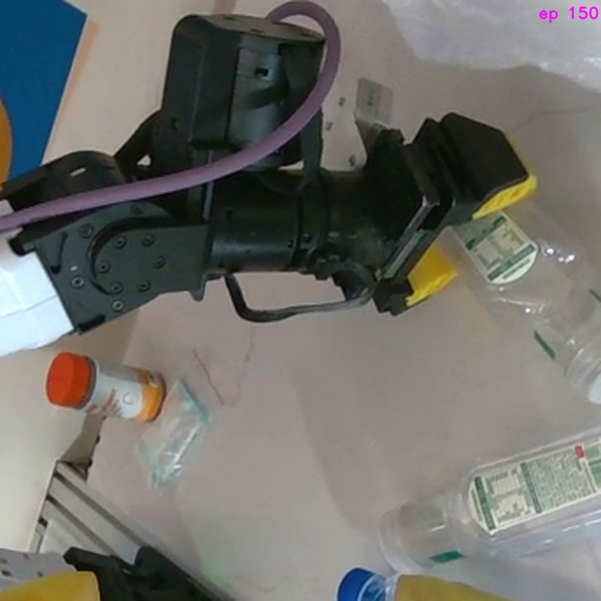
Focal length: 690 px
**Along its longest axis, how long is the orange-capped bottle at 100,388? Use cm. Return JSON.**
{"result_cm": 11.6}

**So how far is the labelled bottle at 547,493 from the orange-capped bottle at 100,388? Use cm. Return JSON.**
{"result_cm": 41.9}

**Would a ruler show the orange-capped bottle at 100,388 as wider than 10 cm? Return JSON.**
{"result": false}

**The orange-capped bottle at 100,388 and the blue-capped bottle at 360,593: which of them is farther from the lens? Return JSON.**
{"result": "orange-capped bottle"}

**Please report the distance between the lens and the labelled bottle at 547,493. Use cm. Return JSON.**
{"result_cm": 34.2}

